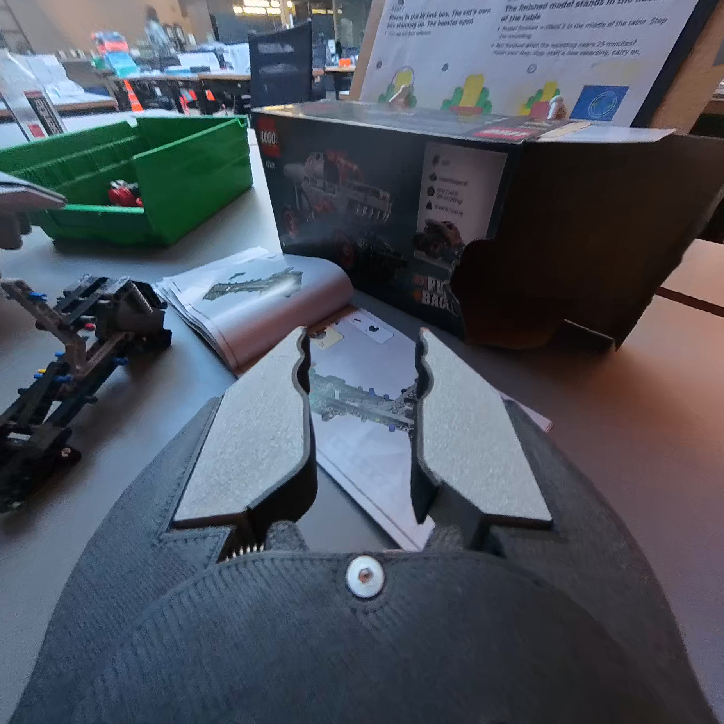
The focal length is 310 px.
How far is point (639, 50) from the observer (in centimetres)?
22.9

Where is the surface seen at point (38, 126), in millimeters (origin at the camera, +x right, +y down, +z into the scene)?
(-613, -447, 601)

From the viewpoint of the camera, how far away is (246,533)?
0.207ft

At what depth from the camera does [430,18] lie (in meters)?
0.32

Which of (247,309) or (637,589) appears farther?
(247,309)

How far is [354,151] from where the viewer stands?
9.44 inches

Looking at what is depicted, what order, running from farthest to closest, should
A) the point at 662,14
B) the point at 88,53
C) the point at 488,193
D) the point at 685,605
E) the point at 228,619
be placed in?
the point at 88,53 > the point at 662,14 > the point at 488,193 > the point at 685,605 > the point at 228,619

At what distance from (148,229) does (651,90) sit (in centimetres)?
50.1

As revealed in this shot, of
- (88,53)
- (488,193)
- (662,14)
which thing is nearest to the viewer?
(488,193)

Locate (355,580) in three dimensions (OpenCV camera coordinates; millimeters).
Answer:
(-1, 35, 51)

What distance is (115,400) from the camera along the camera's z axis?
0.770 ft

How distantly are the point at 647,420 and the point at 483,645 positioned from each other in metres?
0.24

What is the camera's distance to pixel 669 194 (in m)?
0.18

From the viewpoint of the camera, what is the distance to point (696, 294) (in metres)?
0.30

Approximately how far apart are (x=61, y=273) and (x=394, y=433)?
44.3cm

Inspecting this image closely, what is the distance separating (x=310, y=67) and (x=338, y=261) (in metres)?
1.46

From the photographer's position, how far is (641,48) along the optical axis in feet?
0.75

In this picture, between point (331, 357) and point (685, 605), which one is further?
point (331, 357)

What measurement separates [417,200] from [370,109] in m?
0.12

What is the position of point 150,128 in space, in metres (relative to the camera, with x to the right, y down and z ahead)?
(-0.372, -0.411, 0.555)

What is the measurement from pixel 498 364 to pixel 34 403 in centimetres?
31.4

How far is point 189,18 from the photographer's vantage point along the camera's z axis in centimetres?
491.0

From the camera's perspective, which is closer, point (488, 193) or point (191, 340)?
point (488, 193)
